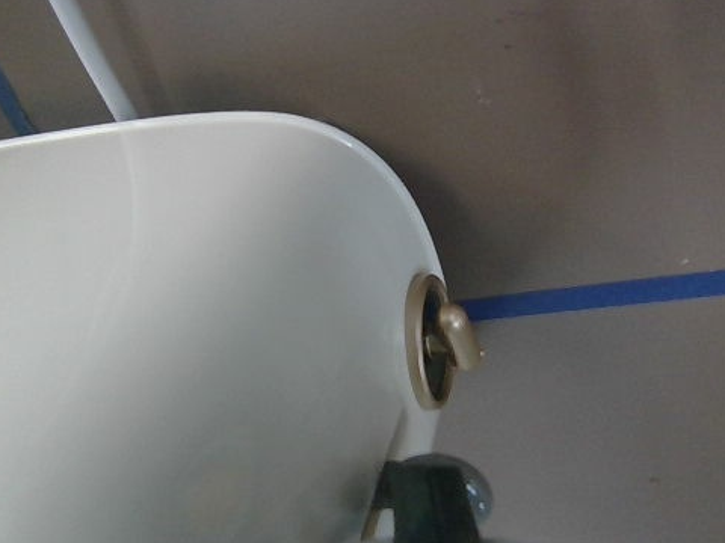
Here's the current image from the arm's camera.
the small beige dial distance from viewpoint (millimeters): 208
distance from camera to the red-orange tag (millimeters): Can't see any red-orange tag.
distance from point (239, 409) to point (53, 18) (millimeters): 152
